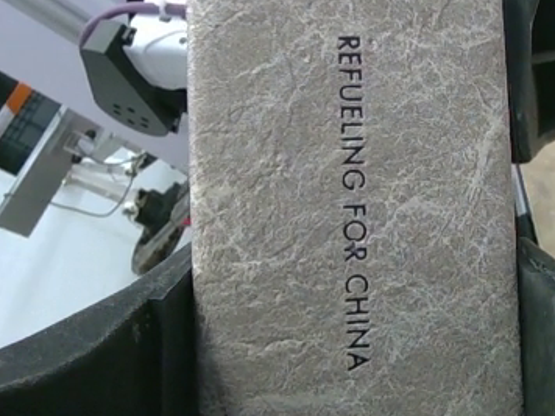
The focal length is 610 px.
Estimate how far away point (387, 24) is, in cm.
12.3
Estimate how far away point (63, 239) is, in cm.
269.5
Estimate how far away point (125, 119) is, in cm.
48.7
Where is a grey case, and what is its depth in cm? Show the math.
Pixel: (353, 209)
Edge pixels: (190, 188), (511, 176)
Size in the image = √((511 − 190)² + (188 − 176)²) = 321 px
Physical size ≈ 6.4 cm
Distance from the camera = focal length × physical size ÷ size in the image = 610 × 6.4 ÷ 321 = 12.2 cm
